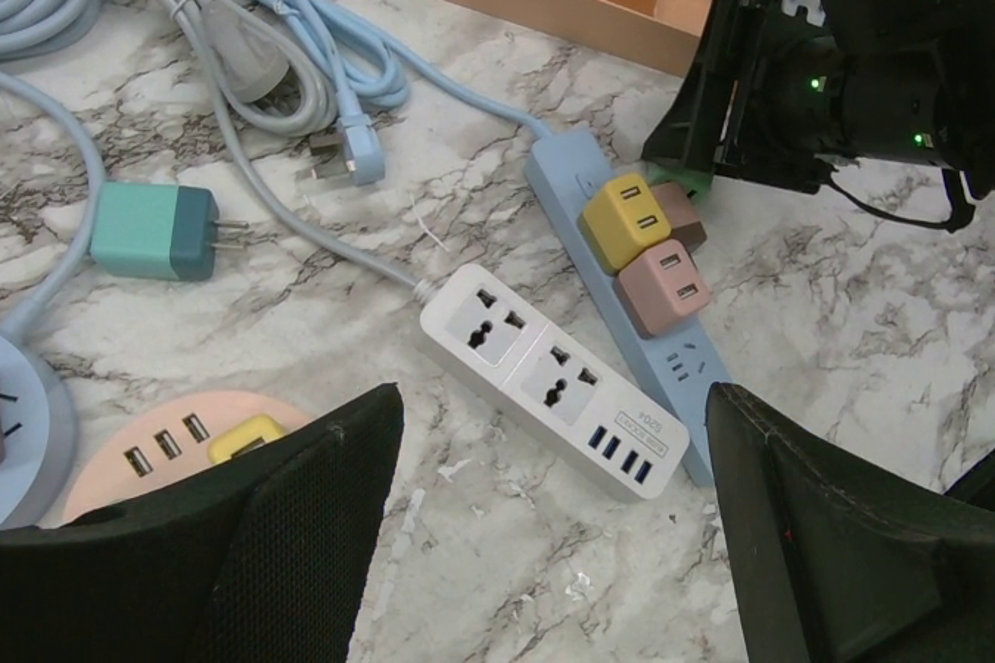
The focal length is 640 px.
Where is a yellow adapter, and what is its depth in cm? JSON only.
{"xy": [624, 221], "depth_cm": 33.2}
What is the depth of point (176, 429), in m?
0.270
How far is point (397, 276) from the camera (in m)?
0.343
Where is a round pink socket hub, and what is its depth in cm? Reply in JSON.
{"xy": [177, 433], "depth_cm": 27.0}
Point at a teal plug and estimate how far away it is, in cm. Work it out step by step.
Location: (154, 230)
Opposite edges: (150, 279), (158, 185)
Apparent size = sqrt((158 - 150)^2 + (279 - 185)^2) = 94 px
Actual size ≈ 4.5 cm
Distance = focal length * actual size / apparent size = 640 * 4.5 / 94 = 30.6 cm
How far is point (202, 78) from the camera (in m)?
0.349
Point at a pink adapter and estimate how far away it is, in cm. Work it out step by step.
Location: (664, 285)
Opposite edges: (642, 253), (679, 323)
Apparent size = sqrt((679 - 642)^2 + (323 - 253)^2) = 79 px
Actual size ≈ 4.1 cm
Distance = focal length * actual size / apparent size = 640 * 4.1 / 79 = 33.2 cm
